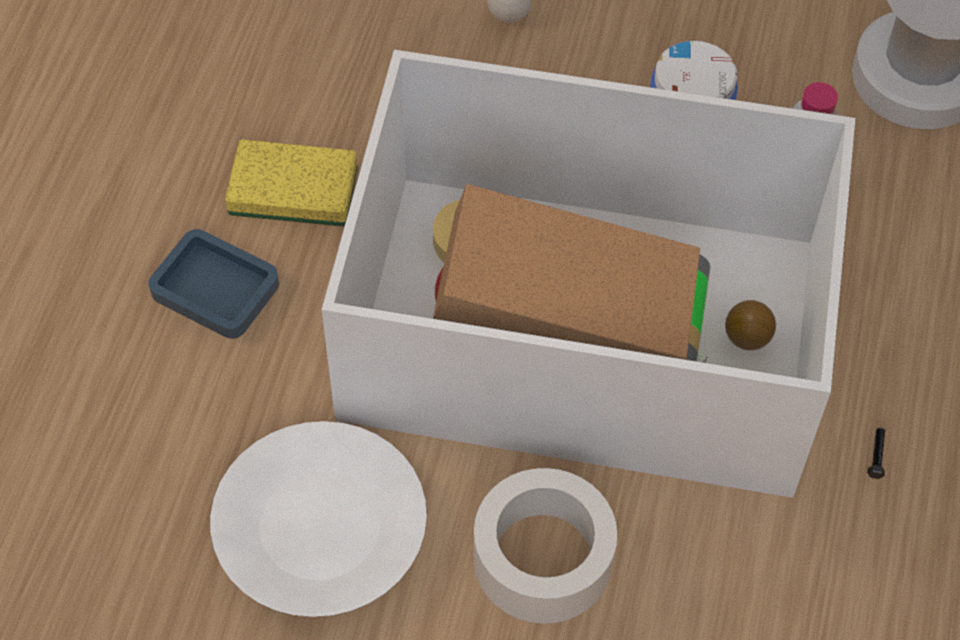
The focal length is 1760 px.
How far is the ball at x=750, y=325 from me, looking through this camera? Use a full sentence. The ball at x=750, y=325 has a depth from the camera of 4.8 feet.
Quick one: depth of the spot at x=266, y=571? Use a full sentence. The range from the camera to the spot at x=266, y=571 is 4.5 feet.
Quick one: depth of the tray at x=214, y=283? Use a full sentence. From where the picture was taken, the tray at x=214, y=283 is about 5.0 feet away.
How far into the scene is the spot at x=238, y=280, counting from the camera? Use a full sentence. In camera coordinates, the spot at x=238, y=280 has a depth of 5.0 feet.
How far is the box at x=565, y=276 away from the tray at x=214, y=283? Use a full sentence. Measured in 3D, the distance from the box at x=565, y=276 to the tray at x=214, y=283 is 1.1 feet.
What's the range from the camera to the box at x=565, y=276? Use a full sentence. Measured from the camera, the box at x=565, y=276 is 4.4 feet away.
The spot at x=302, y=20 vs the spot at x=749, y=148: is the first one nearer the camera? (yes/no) no
